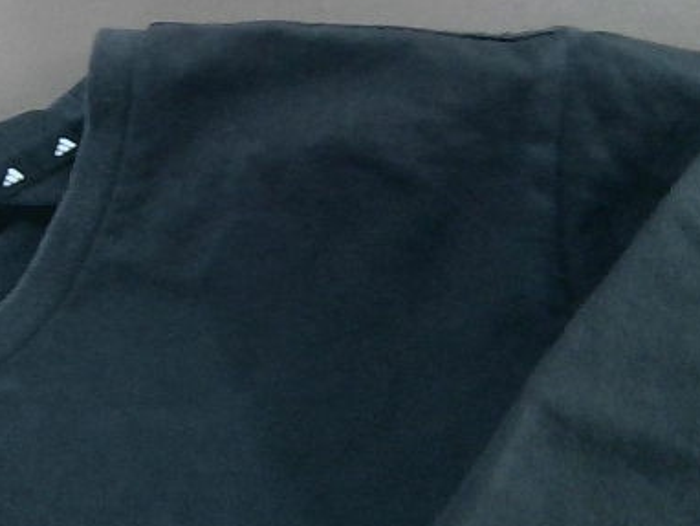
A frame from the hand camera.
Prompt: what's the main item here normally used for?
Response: It's worn on the upper body for warmth and comfort.

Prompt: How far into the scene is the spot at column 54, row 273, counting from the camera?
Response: Roughly 26.2 cm

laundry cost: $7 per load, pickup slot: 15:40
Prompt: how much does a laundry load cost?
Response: A laundry load costs $7.

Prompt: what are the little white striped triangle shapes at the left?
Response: small printed logos

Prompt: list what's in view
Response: A dark long-sleeved top with small white logos inside its neck, lying on a plain greyish surface.

